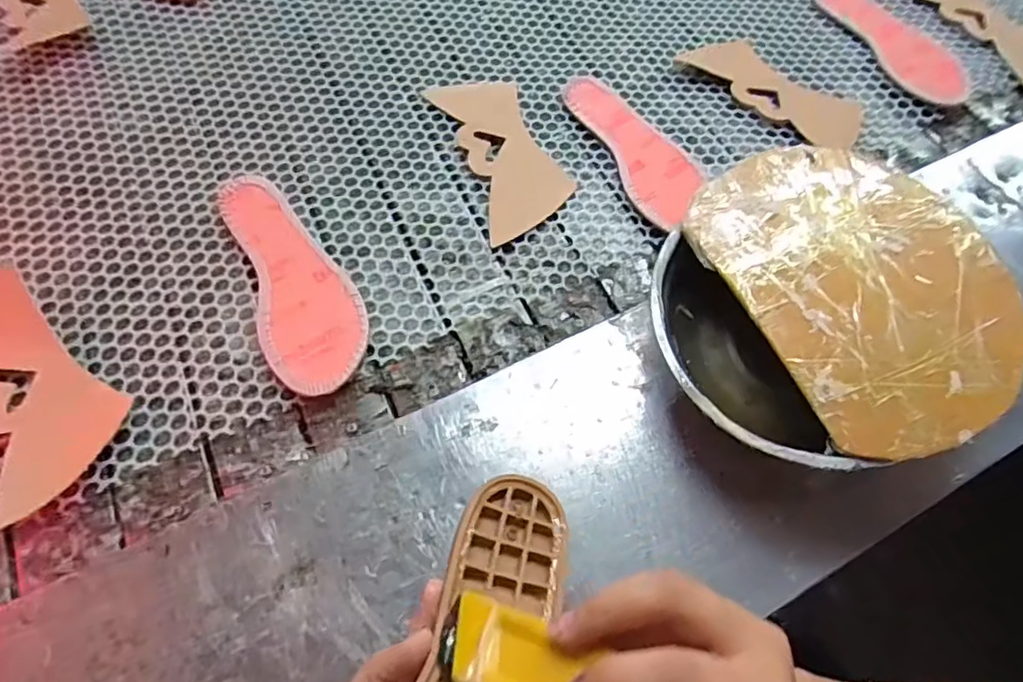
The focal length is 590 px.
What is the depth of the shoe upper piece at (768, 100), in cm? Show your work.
Endpoints: (679, 53), (853, 146)
Actual span ≈ 21.2 cm
Apparent span = √((853 − 679)² + (146 − 53)²) = 197 px
Depth = focal length × actual span / apparent span = 590 × 21.2 / 197 = 63.5 cm
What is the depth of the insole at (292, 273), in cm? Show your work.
Endpoints: (261, 177), (327, 394)
Actual span ≈ 19.2 cm
Apparent span = √((327 − 261)² + (394 − 177)²) = 227 px
Depth = focal length × actual span / apparent span = 590 × 19.2 / 227 = 49.9 cm
